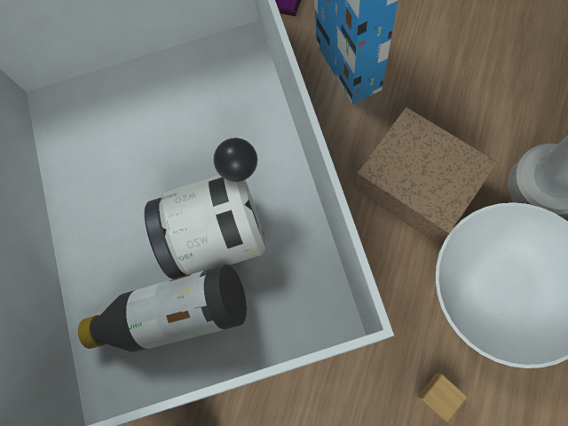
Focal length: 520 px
Please tell me whether the surface at [53, 177] or the cube at [442, 397] is farther from the camera. Tell me briefly.
=> the surface at [53, 177]
Please tell me whether the box at [423, 175] or the surface at [190, 179] is farther from the camera. Tell me briefly.
=> The surface at [190, 179] lies farther out.
which is deeper the surface at [206, 390] or the bottle at [169, 311]
Tell me briefly.
=> The bottle at [169, 311] sits farther back.
